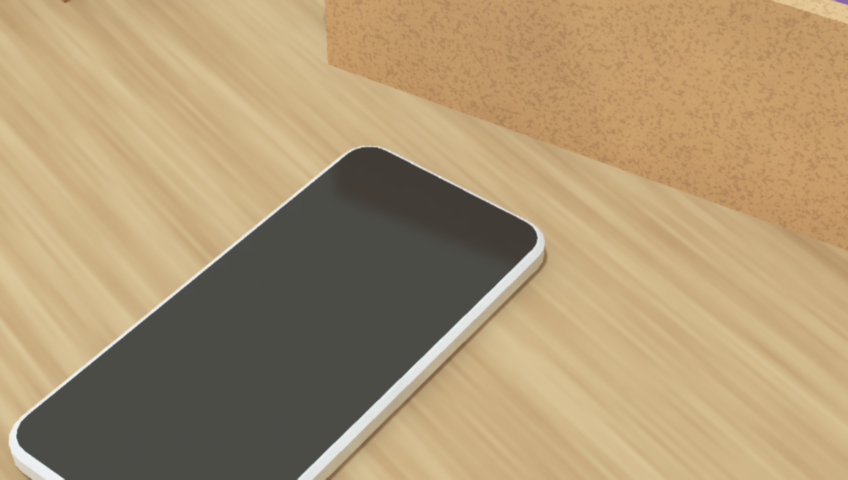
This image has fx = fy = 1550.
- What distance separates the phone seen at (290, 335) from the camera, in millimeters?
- around 413 mm
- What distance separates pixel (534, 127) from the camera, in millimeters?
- around 481 mm
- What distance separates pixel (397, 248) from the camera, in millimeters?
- around 437 mm
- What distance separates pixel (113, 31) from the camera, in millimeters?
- around 523 mm
